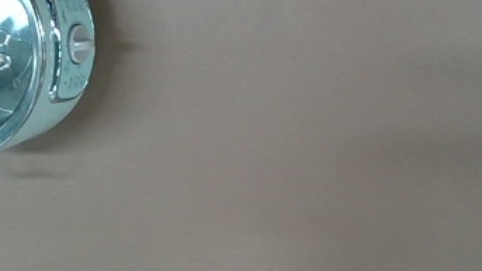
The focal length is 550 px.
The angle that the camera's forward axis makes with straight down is 16°.
